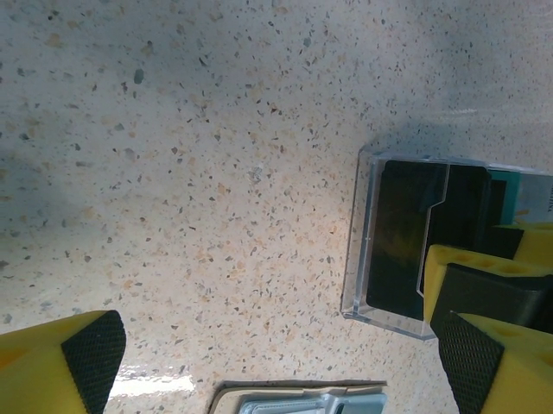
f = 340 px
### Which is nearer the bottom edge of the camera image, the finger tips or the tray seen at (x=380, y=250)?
the finger tips

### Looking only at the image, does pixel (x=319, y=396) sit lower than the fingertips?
yes

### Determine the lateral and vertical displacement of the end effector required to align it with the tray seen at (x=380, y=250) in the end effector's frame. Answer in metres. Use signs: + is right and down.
[0.061, 0.045]

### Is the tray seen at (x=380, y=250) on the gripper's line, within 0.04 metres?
no

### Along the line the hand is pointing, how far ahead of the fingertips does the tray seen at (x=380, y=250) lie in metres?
0.106

